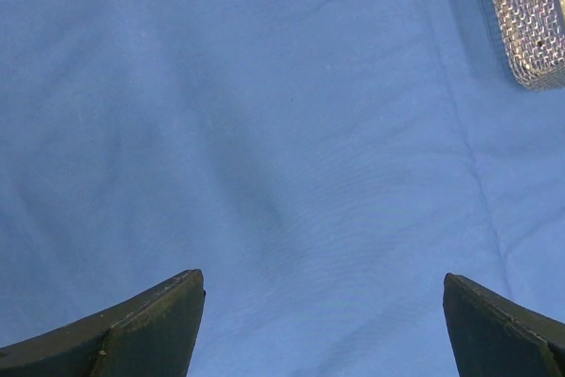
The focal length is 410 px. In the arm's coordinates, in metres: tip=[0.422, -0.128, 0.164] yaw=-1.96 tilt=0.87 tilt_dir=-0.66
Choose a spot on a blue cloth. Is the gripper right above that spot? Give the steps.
Blue cloth: pixel (304, 147)
Where the gripper would land: (263, 248)
Offset right in the image ≈ 0.029 m
Offset up in the image ≈ 0.069 m
Image right, in the arm's axes = (cos(yaw), sin(yaw)) = (cos(-1.96), sin(-1.96)) = (-0.379, -0.925)
Image up, in the arm's axes = (-sin(yaw), cos(yaw)) = (0.925, -0.379)
Move = offset right × image right + offset up × image up = 0.029 × (-0.379, -0.925) + 0.069 × (0.925, -0.379) = (0.053, -0.053) m
Goal = tip + move = (0.422, -0.128) + (0.053, -0.053) = (0.475, -0.181) m
Length of the move = √(0.053² + (-0.053)²) = 0.075 m
Lined up (within 0.02 m)? 0.075 ≥ 0.02, so no
